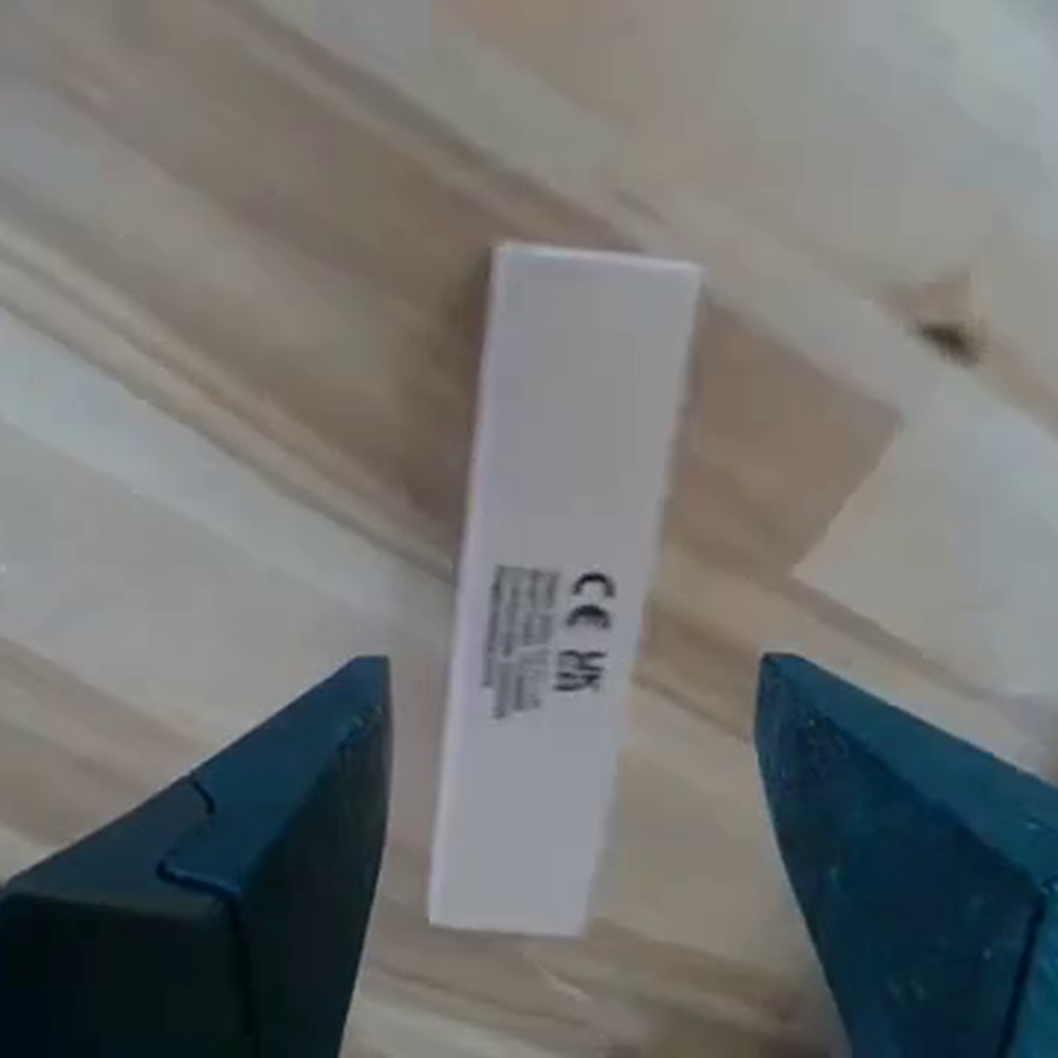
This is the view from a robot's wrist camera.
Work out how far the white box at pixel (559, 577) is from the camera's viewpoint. 6.1 inches
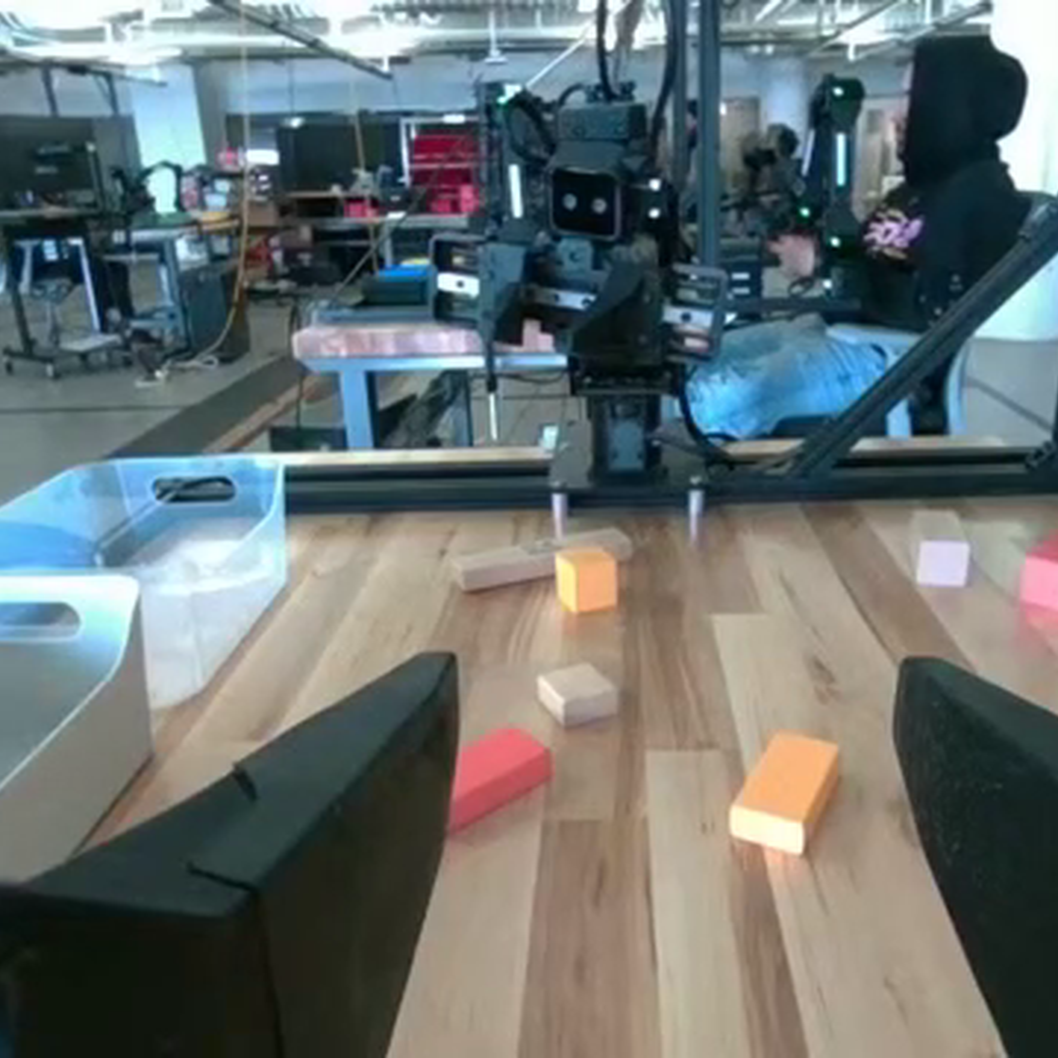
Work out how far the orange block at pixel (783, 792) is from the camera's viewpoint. 14.9 inches
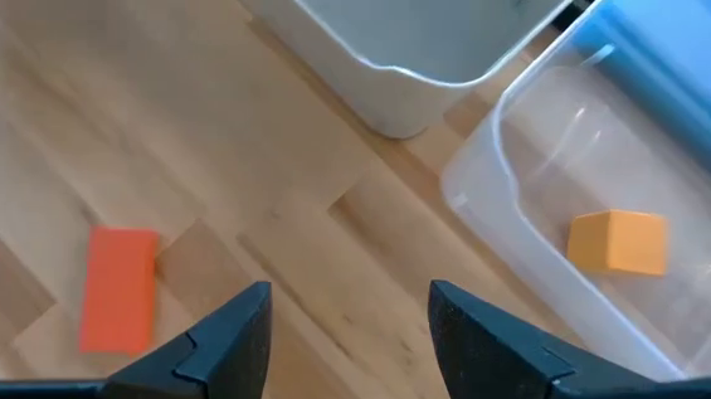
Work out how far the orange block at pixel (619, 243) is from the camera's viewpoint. 7.8 inches
